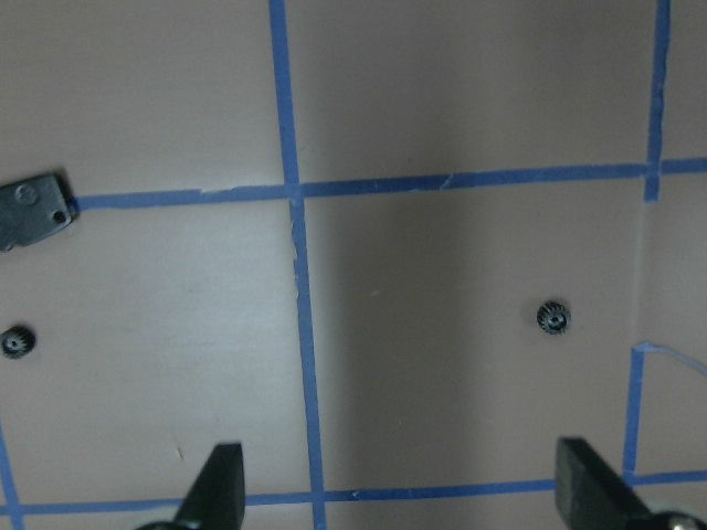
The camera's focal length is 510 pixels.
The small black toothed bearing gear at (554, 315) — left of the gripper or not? no
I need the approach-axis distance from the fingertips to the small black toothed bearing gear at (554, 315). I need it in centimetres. about 20.5 centimetres
